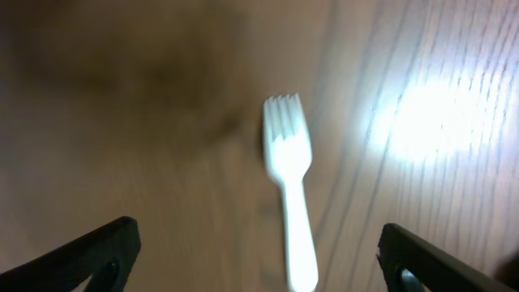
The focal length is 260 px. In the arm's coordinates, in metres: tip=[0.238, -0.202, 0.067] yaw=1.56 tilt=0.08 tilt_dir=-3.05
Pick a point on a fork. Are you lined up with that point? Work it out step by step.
Fork: at (287, 147)
Where the gripper would land: (258, 155)
Gap right in the picture: about 0.018 m
Gap up in the picture: about 0.008 m
Picture right, in the arm's axes = (cos(yaw), sin(yaw)) = (cos(1.56), sin(1.56)) = (0.011, 1.000)
Picture up, in the arm's axes = (-sin(yaw), cos(yaw)) = (-1.000, 0.011)
Move = gap right * picture right + gap up * picture up = 0.018 * (0.011, 1.000) + 0.008 * (-1.000, 0.011) = (-0.008, 0.018) m
New position = tip + move = (0.238, -0.202) + (-0.008, 0.018) = (0.230, -0.184) m
Distance to move = sqrt((-0.008)^2 + 0.018^2) = 0.01970 m
Lined up (within 0.02 m)? 0.01970 < 0.02, so yes
